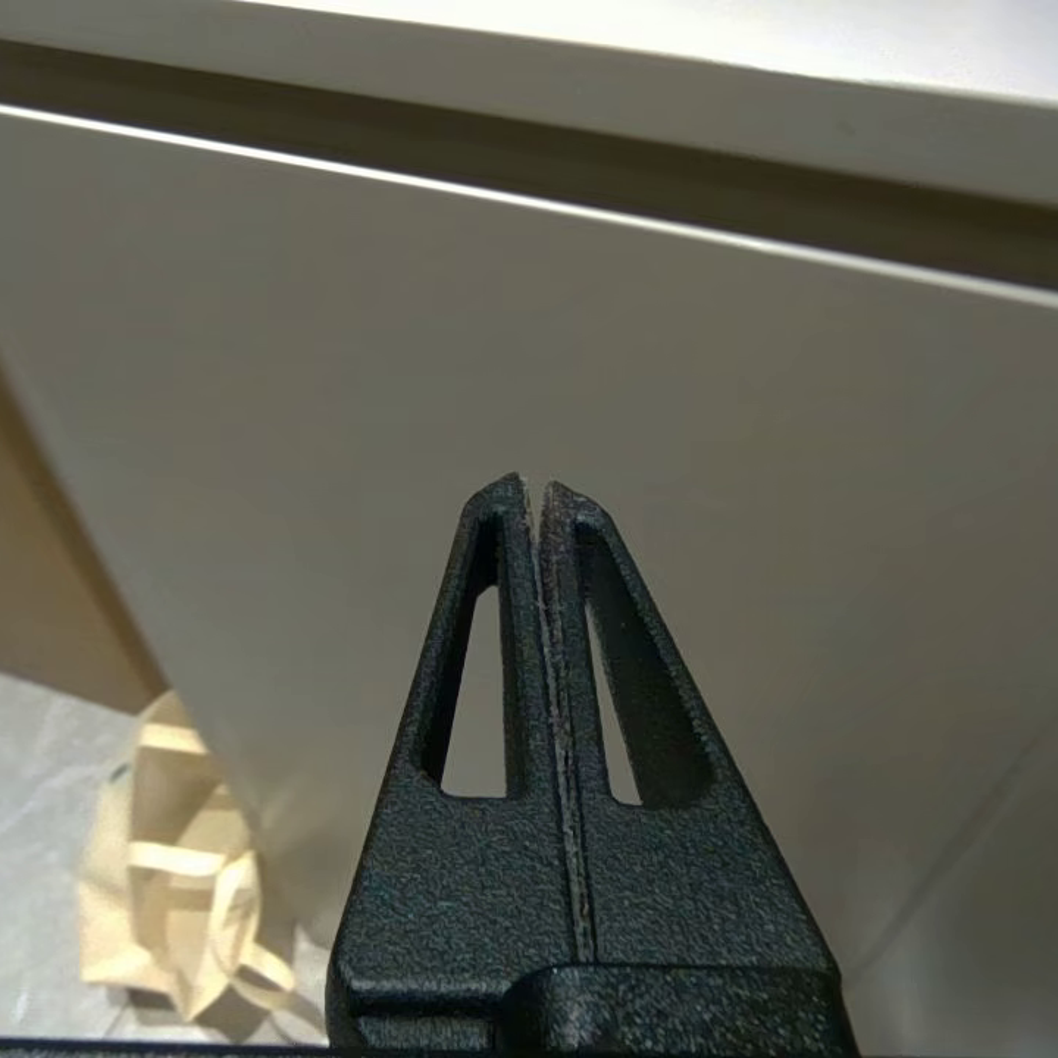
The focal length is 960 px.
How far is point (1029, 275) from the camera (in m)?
0.258
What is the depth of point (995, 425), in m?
0.291
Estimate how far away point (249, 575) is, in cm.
60.2
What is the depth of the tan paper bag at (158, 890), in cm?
87.4
